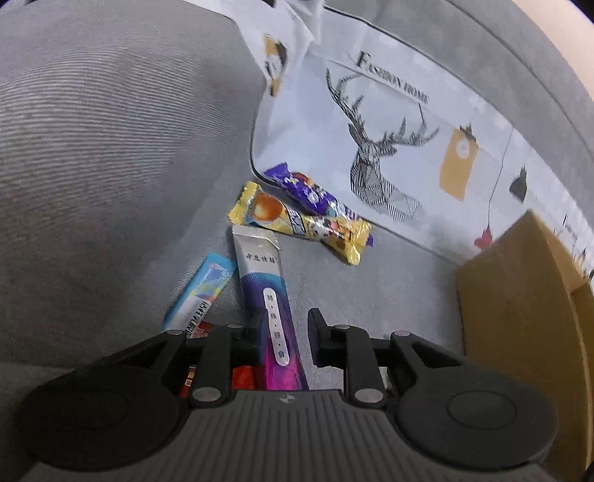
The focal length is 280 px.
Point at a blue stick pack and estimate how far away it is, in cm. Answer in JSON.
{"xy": [202, 289], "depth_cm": 19.5}
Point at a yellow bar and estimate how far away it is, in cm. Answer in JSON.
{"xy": [297, 223], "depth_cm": 23.5}
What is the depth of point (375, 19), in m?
0.30
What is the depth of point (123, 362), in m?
0.07
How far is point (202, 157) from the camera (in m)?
0.14
